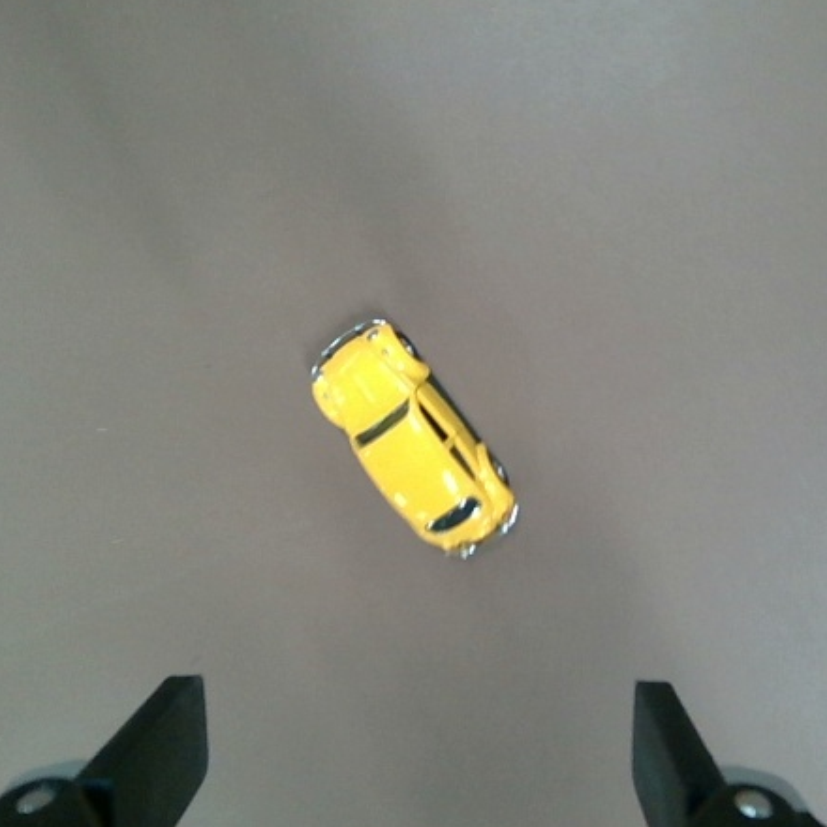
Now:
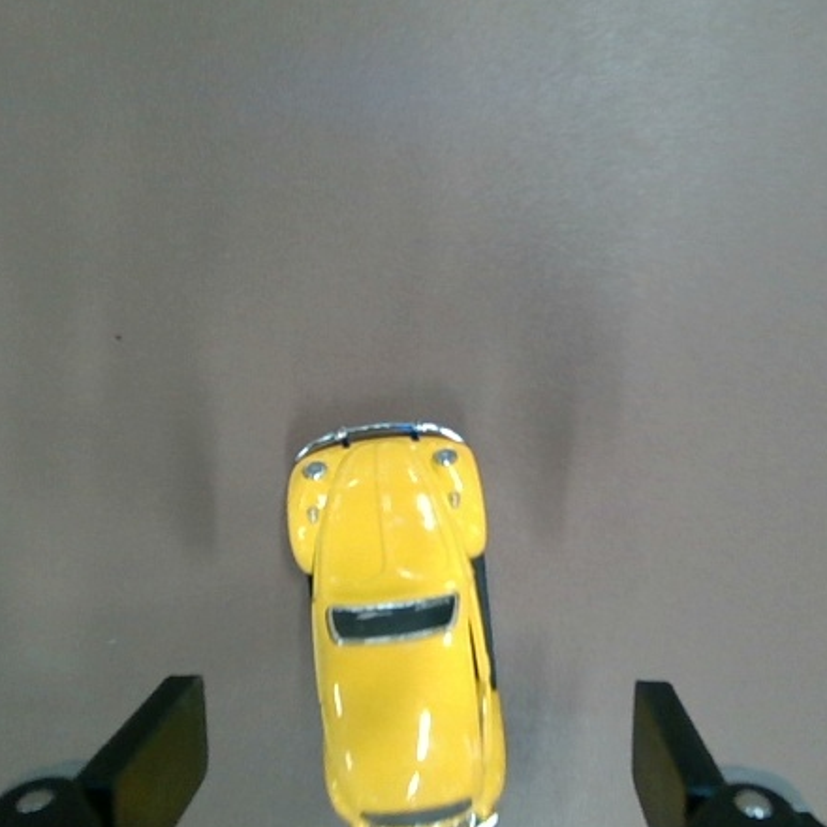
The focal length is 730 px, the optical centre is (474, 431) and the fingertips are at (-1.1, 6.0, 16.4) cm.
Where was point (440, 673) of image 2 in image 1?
[415, 437]
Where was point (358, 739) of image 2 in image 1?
[398, 489]
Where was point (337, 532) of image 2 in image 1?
[342, 400]
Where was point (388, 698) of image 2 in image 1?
[399, 461]
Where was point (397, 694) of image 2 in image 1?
[402, 457]
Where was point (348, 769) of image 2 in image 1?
[403, 506]
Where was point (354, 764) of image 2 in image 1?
[406, 500]
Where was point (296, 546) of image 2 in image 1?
[329, 415]
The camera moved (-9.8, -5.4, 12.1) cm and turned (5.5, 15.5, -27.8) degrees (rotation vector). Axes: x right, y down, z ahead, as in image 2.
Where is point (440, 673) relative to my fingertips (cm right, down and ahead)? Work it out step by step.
In image 1: (415, 437)
Lens distortion: small
Corrected for the turn = (415, 437) rotated by (-5.5, -15.5, 27.8) degrees = (201, 428)
Disparity in y = 428 - 673 = -245 px
Pixels from centre = 428 - 431 = -3 px
Depth = (focal length * move down - pixels from centre * move ahead) / disparity = (730 * (-5.4) - (-3) * 12.1) / (-245) = (-3942 - (-36.3)) / (-245) = -3905.7 / (-245) = 15.9 cm
Right of the camera = (x - centre x) * depth / focal length = (440 - 474) * 15.9 / 730 = -0.7 cm
Down from the camera = (y - centre y) * depth / focal length = (673 - 431) * 15.9 / 730 = 5.3 cm
From the fingertips = (right, down, depth) - fingertips = (-0.7, 5.3, 15.9) - (-1.1, 6.0, 16.4) = (0.4, -0.7, -0.5) cm
Would the fingertips close on that exact spot? yes
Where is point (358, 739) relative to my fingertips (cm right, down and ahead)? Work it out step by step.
In image 1: (398, 489)
Lens distortion: small
Corrected for the turn = (398, 489) rotated by (-5.5, -15.5, 27.8) degrees = (155, 469)
Disparity in y = 469 - 739 = -270 px
Pixels from centre = 469 - 431 = 38 px
Depth = (focal length * move down - pixels from centre * move ahead) / disparity = (730 * (-5.4) - 38 * 12.1) / (-270) = (-3942 - 459.8) / (-270) = -4401.8 / (-270) = 16.3 cm
Right of the camera = (x - centre x) * depth / focal length = (358 - 474) * 16.3 / 730 = -2.6 cm
Down from the camera = (y - centre y) * depth / focal length = (739 - 431) * 16.3 / 730 = 6.9 cm
From the fingertips = (right, down, depth) - fingertips = (-2.6, 6.9, 16.3) - (-1.1, 6.0, 16.4) = (-1.5, 0.9, -0.1) cm
Would the fingertips close on that exact spot? yes
